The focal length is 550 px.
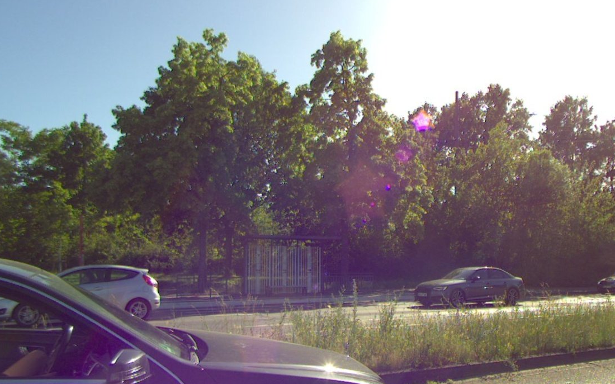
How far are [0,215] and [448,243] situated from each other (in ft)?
115

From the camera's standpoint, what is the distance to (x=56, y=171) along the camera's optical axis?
47.7m

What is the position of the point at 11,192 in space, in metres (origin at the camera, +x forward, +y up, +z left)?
(49.53, -0.11, 25.62)

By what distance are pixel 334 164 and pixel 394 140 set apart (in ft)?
17.3

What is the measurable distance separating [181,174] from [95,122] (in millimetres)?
29224

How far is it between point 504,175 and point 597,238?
12202mm

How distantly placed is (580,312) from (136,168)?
19768 mm

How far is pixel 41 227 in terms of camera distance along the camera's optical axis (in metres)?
46.8

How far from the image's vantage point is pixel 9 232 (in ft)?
157

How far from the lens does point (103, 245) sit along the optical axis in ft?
152

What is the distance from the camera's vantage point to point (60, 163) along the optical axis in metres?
47.6

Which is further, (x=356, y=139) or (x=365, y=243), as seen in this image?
(x=365, y=243)

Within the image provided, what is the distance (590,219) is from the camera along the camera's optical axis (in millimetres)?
35974

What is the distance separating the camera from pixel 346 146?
98.6 feet

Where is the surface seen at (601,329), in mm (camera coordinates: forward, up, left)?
(8376, -2092, -4699)

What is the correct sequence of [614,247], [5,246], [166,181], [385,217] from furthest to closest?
[5,246], [614,247], [385,217], [166,181]

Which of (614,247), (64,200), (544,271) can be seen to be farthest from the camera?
(64,200)

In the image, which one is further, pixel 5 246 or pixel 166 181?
pixel 5 246

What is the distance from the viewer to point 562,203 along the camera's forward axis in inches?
1479

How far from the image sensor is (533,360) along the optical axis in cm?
727

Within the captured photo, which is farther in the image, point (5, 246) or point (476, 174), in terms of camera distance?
point (5, 246)

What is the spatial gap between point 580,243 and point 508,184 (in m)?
6.45

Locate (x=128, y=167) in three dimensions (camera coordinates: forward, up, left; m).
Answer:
(23.99, 0.92, 7.54)
